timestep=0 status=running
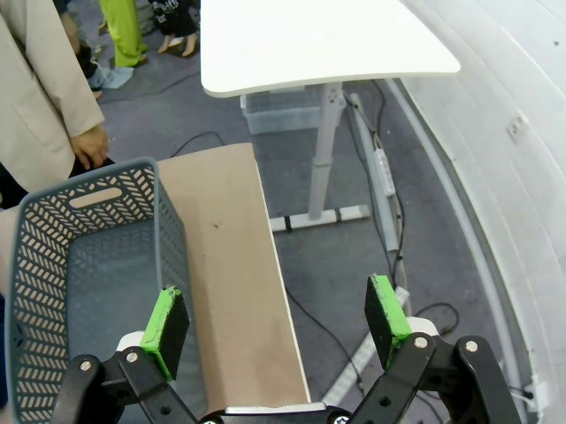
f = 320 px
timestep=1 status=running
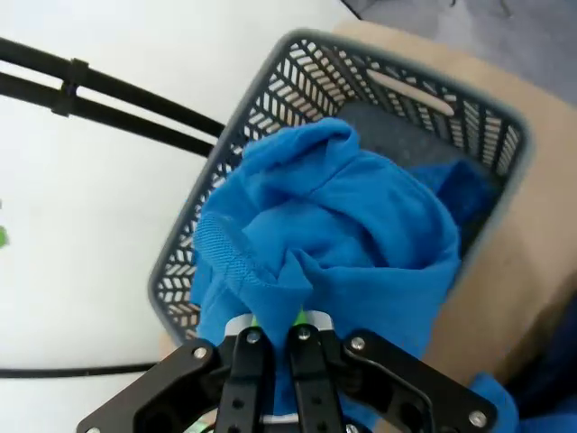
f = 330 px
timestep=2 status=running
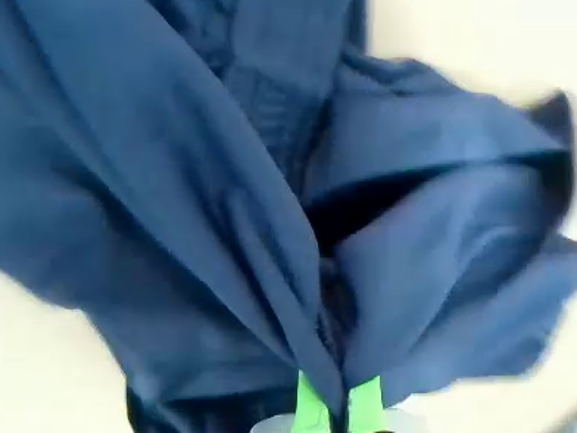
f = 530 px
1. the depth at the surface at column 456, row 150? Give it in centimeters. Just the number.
17.8
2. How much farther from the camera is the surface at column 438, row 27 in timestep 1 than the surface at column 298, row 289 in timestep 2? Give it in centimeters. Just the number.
101.1
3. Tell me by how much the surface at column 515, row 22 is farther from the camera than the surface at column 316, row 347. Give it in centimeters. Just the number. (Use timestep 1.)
84.1
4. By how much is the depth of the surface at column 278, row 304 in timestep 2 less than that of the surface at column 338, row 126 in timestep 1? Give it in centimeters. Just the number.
2.4
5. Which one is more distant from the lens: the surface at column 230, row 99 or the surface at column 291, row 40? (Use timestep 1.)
surface at column 230, row 99
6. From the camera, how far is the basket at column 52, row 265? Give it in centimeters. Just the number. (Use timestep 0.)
37.9
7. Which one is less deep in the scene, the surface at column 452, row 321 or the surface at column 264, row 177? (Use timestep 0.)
surface at column 452, row 321
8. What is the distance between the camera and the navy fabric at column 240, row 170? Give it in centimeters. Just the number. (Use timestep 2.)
15.2
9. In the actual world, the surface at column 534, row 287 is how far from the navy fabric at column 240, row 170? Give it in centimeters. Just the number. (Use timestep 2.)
13.0
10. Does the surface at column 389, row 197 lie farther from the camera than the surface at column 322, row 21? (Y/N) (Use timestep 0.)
Y
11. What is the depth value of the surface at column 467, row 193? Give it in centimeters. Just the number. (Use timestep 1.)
26.5
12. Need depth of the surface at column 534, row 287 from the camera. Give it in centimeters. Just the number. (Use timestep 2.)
20.1
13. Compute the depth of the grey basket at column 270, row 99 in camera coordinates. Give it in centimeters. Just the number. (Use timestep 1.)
28.6
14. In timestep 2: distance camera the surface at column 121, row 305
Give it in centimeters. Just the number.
19.1
